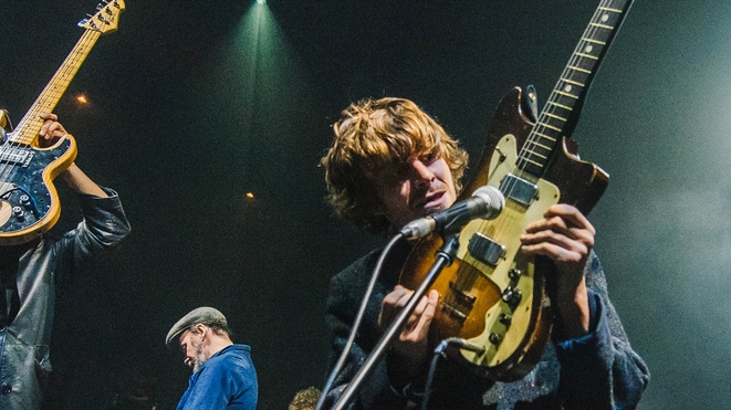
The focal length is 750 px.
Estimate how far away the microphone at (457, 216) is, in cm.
147.4
